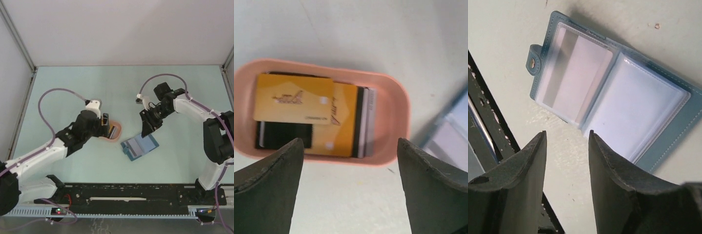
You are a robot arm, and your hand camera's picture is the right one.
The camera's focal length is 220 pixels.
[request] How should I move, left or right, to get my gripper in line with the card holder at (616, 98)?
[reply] right
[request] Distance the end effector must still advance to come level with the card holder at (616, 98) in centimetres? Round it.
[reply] 5
